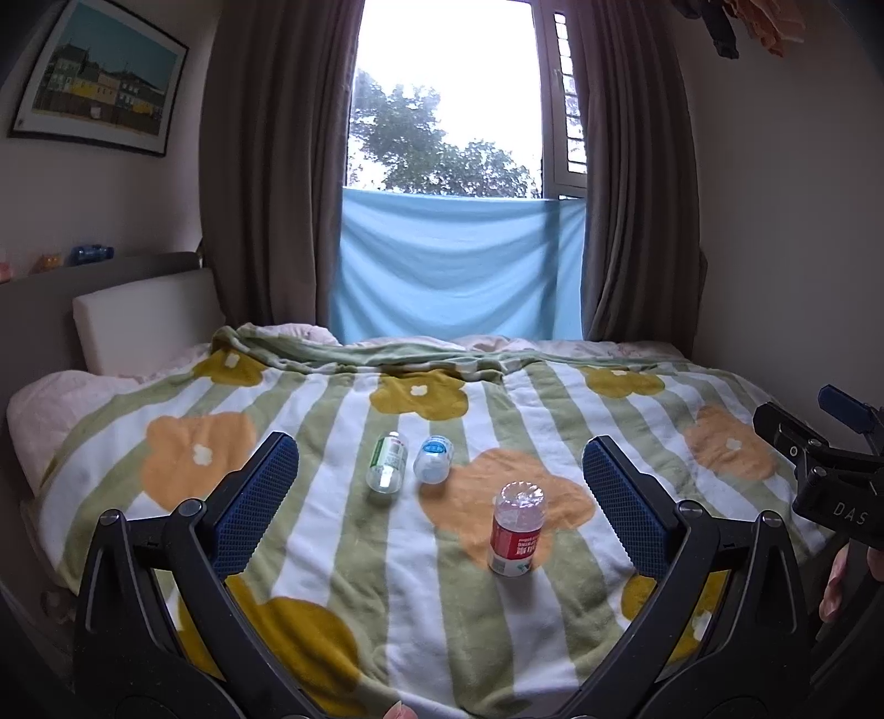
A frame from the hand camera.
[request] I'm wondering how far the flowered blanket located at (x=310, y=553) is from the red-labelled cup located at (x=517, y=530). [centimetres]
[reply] Straight line: 27.3 cm.
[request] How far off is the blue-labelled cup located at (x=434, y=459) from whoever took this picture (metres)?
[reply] The depth is 0.535 m.
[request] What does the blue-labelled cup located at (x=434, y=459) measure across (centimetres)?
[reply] 5.8 cm or so.
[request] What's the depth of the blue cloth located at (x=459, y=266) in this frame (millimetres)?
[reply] About 1345 mm.
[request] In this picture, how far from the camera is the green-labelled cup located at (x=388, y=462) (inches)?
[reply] It's 20.2 in away.
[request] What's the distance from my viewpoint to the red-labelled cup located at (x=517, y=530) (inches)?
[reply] It's 13.4 in away.
